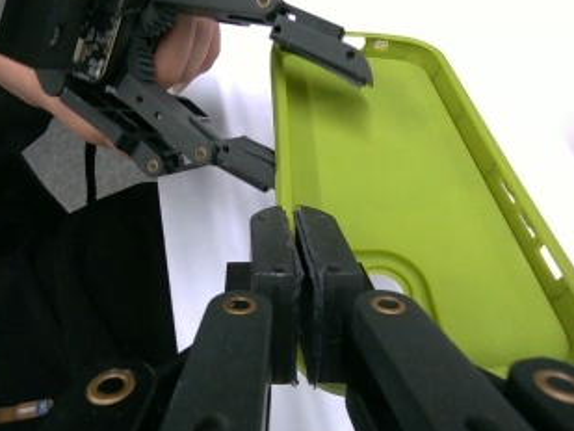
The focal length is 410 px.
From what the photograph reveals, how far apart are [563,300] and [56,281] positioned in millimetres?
345

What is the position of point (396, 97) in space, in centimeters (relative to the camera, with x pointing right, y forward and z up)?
(4.7, 17.7, 5.1)

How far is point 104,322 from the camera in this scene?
30.8 cm

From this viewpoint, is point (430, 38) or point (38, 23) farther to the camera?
point (430, 38)

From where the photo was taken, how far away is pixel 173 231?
25.1cm

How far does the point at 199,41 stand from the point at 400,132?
10.6cm

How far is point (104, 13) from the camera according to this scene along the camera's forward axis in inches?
5.87

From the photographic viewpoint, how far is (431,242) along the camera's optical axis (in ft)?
0.402

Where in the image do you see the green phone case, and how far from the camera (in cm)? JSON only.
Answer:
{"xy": [418, 207], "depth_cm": 13.2}

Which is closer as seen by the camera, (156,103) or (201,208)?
(156,103)

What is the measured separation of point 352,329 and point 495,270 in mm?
73

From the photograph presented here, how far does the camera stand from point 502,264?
124mm

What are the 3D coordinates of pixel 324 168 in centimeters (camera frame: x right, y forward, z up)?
(1.2, 14.0, 1.6)

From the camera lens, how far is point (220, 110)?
28.4cm

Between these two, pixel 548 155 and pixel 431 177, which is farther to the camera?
pixel 548 155

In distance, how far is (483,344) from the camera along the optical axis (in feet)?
0.338

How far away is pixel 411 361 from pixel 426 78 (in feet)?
0.542

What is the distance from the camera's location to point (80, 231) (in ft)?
1.172
